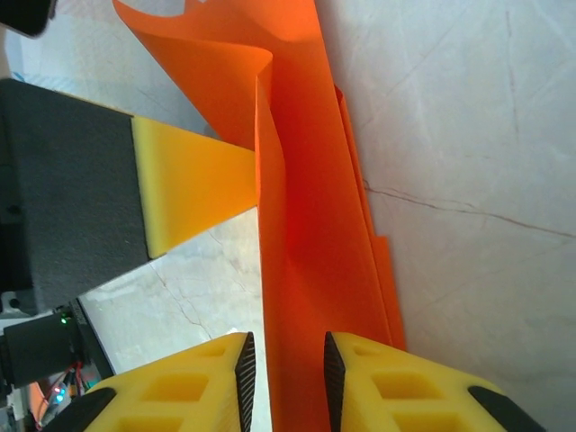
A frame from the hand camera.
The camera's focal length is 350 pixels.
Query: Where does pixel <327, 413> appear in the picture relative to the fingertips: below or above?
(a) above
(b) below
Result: b
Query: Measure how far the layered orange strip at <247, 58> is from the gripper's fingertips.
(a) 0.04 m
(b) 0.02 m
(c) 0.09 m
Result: c
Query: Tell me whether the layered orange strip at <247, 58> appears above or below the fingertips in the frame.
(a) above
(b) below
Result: a
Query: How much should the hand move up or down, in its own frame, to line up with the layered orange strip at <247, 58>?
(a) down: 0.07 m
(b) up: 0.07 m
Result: b
